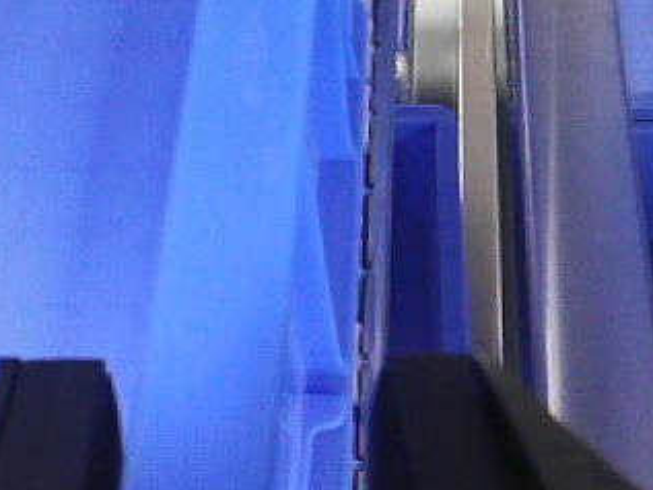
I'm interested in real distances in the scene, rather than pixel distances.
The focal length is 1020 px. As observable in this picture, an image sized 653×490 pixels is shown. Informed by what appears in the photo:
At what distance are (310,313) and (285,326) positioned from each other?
0.498 ft

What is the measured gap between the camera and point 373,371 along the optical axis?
0.371 meters

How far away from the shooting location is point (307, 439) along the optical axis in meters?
0.327

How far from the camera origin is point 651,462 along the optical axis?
29.9 centimetres

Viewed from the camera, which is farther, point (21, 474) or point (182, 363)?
point (182, 363)

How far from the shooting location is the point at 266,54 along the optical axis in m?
0.146

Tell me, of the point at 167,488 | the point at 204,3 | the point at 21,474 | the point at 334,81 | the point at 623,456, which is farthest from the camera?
the point at 623,456

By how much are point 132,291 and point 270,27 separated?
15.8cm

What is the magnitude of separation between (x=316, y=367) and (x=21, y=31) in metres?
0.144

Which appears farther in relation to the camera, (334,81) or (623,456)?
(623,456)

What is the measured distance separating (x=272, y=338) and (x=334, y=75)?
12.2 cm

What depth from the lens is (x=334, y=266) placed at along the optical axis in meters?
0.307

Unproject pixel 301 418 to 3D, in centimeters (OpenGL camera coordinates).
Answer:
(-0.8, -5.2, -31.3)

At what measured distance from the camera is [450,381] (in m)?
0.104

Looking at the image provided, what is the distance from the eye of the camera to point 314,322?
287 millimetres

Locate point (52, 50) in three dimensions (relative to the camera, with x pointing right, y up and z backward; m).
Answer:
(-0.089, 0.063, -0.321)

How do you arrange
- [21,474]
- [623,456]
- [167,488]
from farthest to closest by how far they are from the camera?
[623,456] → [167,488] → [21,474]

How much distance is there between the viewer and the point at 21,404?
9.6cm

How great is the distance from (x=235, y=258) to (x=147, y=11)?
0.221 meters

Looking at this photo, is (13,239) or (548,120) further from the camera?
(548,120)

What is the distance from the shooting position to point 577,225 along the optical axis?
342 millimetres

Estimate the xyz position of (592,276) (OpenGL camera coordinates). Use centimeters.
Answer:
(8.2, -0.9, -33.1)

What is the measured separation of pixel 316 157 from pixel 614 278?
20.6 cm
